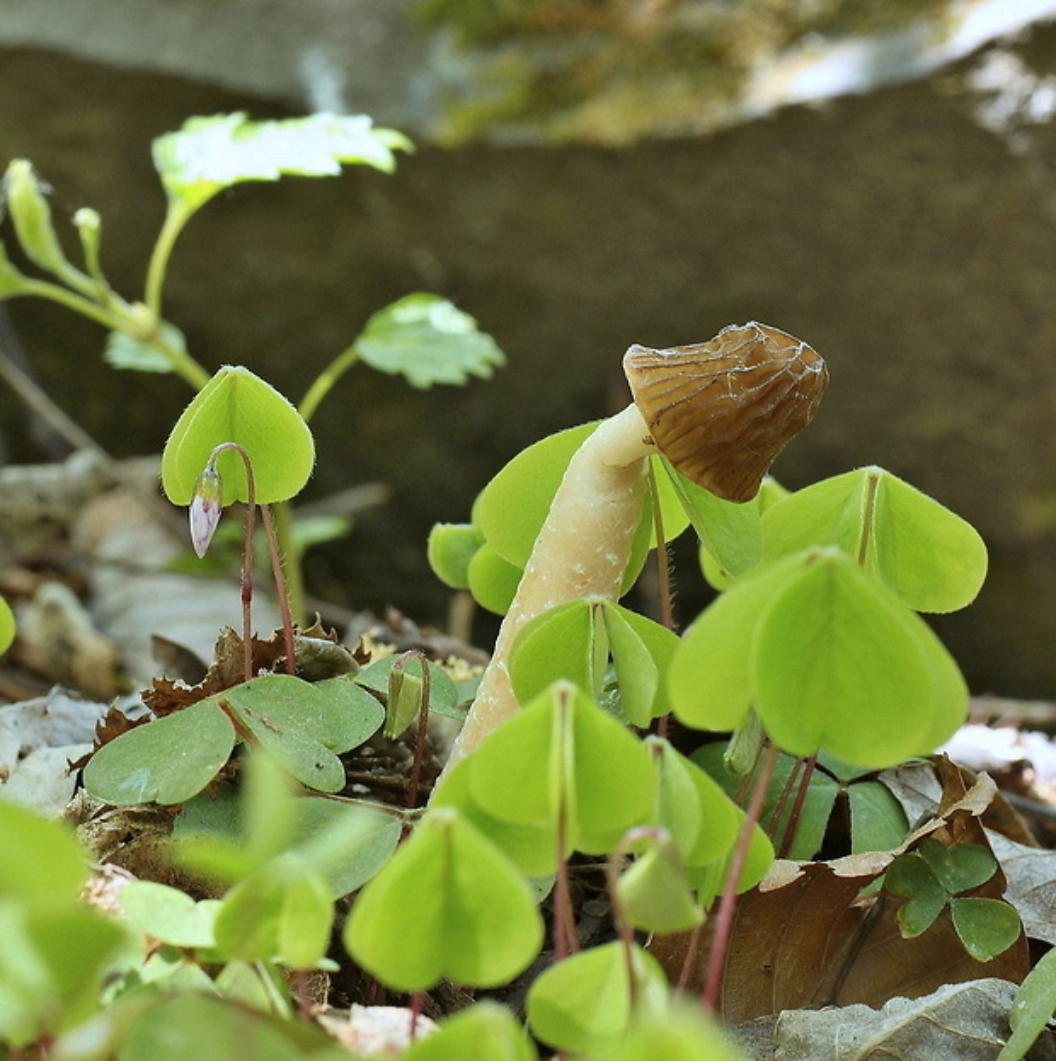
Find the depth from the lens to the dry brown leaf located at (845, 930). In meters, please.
0.240 meters.

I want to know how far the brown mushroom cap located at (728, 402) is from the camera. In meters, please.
0.213 meters.

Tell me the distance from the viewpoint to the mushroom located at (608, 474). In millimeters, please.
226 millimeters.

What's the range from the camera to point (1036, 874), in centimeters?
26.4 centimeters.

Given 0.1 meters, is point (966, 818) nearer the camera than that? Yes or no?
No.

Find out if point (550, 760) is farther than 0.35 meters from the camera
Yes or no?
No.

